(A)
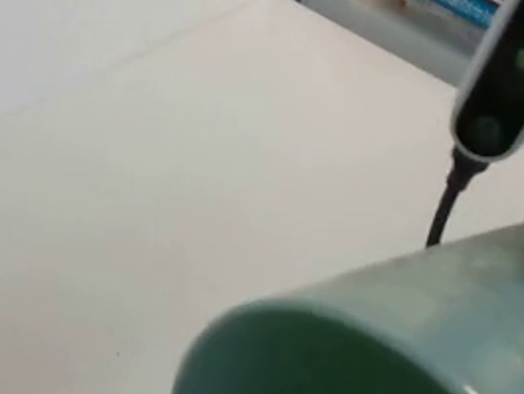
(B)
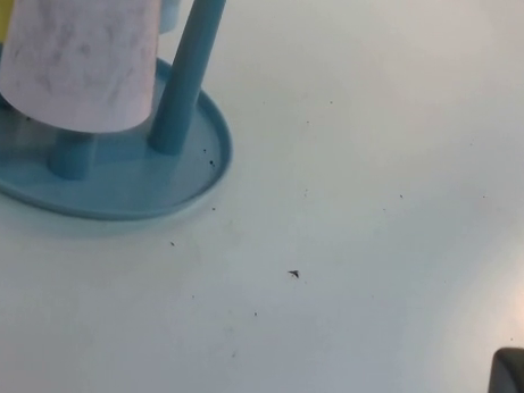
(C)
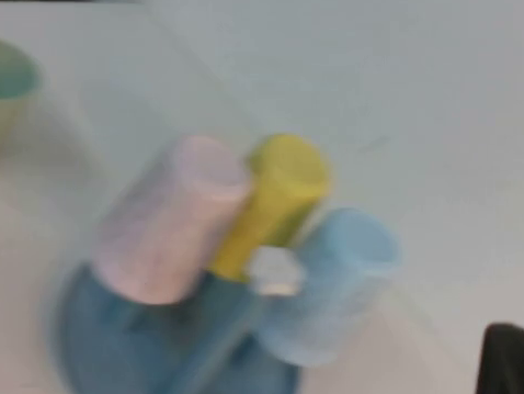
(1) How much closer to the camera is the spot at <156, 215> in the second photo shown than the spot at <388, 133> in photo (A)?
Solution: 22.1 inches
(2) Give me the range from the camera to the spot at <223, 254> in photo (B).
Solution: 16.2 inches
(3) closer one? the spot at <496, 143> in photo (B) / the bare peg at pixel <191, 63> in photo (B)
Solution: the bare peg at pixel <191, 63> in photo (B)
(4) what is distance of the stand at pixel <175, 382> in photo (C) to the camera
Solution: 16.6 inches
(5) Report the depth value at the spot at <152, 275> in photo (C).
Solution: 15.2 inches
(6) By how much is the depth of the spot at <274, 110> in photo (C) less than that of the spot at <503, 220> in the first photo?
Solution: 8.1 inches
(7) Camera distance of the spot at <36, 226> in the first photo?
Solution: 27.1 inches
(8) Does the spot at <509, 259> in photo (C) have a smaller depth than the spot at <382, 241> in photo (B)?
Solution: no
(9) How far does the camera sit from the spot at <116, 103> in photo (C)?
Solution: 25.5 inches
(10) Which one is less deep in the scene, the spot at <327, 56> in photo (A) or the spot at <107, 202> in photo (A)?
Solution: the spot at <107, 202> in photo (A)
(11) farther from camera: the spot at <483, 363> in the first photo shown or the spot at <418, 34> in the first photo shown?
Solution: the spot at <418, 34> in the first photo shown
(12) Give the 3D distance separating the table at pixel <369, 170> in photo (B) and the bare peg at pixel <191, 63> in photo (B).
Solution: 7.1 inches
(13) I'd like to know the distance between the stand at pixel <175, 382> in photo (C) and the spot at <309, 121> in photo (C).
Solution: 13.1 inches
